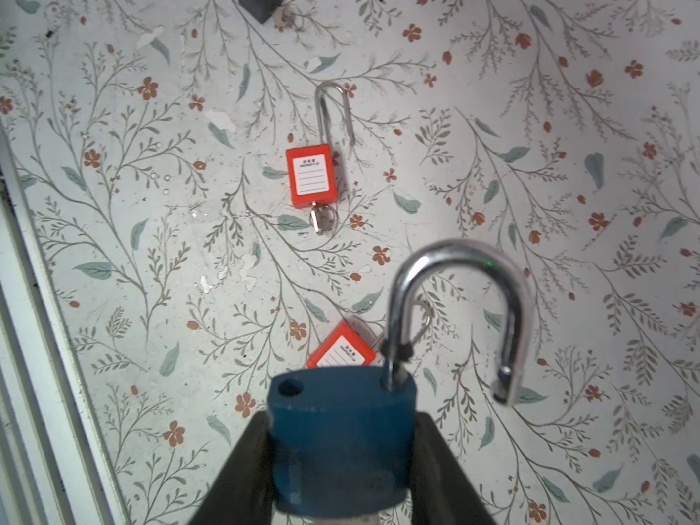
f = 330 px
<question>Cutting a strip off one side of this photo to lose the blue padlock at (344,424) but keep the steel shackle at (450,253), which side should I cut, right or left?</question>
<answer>left</answer>
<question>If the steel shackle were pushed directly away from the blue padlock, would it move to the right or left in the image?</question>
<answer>right</answer>
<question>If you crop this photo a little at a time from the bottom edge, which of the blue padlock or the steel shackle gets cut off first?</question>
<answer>the blue padlock</answer>
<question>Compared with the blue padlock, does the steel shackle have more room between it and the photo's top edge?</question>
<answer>no</answer>
